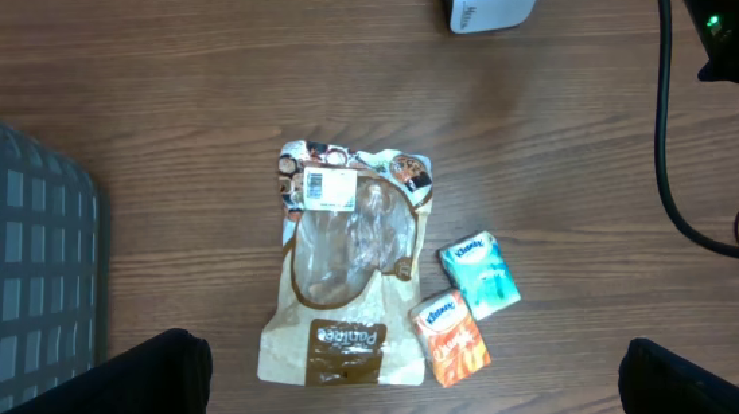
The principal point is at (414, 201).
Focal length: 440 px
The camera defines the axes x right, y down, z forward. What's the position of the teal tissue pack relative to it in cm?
[5.5, 5.6, 41.3]
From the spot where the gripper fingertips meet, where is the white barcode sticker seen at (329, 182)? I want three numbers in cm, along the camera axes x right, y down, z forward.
[-7.9, -5.2, 31.5]
